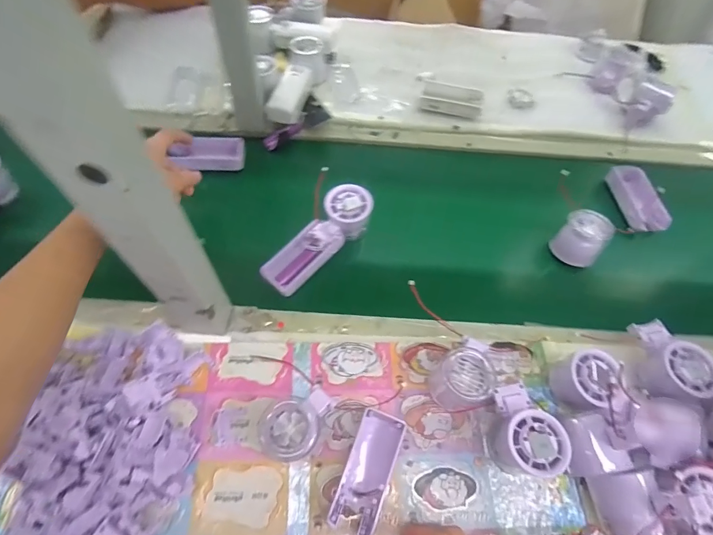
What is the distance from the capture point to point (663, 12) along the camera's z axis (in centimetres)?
94.3

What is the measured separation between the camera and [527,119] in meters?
0.67

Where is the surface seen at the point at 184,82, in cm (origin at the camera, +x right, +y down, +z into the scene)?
(-28.8, -30.8, 64.3)

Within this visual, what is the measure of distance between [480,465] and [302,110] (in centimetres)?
54.4

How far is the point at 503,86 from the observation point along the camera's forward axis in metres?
0.69

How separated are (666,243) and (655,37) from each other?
53.7 cm

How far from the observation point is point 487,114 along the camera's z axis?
0.67 m

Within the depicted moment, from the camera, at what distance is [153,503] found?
0.35m

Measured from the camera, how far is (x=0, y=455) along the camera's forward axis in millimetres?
257

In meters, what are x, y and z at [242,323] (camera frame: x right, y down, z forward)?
(-0.135, 0.067, 0.452)

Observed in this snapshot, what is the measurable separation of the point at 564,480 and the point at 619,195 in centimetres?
42.8

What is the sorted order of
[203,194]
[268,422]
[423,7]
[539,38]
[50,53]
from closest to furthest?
[50,53] → [268,422] → [203,194] → [539,38] → [423,7]

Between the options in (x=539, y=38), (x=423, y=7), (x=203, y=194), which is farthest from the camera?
(x=423, y=7)

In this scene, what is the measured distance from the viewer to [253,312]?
46.2cm

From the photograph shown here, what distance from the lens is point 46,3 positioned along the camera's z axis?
0.16m

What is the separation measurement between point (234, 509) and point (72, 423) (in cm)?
17.2

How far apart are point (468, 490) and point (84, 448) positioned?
369 millimetres

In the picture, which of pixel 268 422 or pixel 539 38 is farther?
pixel 539 38

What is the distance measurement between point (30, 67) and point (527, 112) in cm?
69.3

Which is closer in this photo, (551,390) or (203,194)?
(551,390)

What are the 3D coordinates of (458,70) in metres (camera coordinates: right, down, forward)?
(0.181, -0.352, 0.705)

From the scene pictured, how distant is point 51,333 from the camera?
29.9 centimetres

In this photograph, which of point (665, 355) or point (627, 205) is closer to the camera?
point (665, 355)
